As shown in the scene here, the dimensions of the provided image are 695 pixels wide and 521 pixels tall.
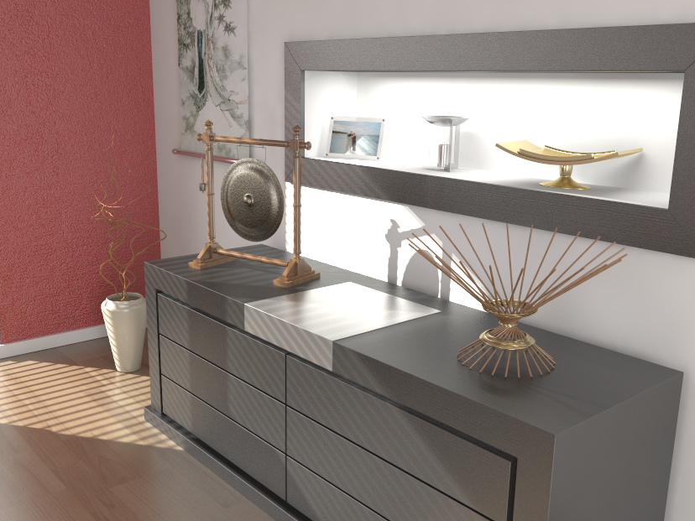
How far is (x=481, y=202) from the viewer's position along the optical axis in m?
2.12

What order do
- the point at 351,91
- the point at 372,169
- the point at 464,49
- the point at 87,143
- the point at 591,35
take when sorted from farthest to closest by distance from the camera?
the point at 87,143
the point at 351,91
the point at 372,169
the point at 464,49
the point at 591,35

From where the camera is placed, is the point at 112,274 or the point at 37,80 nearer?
the point at 37,80

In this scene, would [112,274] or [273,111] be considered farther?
[112,274]

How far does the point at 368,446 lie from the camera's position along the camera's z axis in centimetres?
180

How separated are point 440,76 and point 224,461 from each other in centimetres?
146

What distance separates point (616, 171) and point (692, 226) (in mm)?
447

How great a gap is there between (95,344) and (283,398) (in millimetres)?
1797

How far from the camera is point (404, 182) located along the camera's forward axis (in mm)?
2349

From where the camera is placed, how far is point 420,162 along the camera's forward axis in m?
2.65

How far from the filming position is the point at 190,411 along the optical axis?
2.51 meters

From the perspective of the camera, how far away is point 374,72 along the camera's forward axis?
277cm

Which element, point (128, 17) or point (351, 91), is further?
point (128, 17)

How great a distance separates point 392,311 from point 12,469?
1.35 m

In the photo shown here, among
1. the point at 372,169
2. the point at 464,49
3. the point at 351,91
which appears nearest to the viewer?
the point at 464,49

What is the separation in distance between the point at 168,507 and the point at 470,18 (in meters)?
1.66

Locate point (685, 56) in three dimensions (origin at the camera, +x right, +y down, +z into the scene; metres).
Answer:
(0.74, -0.45, 1.63)

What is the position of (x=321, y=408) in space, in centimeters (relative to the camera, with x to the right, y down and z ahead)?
(-7, 39, 193)

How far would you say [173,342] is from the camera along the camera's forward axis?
2537 mm

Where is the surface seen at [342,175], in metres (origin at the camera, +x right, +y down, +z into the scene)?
(-0.02, -0.29, 2.58)

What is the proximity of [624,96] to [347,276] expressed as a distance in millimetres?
1008

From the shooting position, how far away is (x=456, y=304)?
7.15ft

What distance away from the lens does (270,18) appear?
2.79m
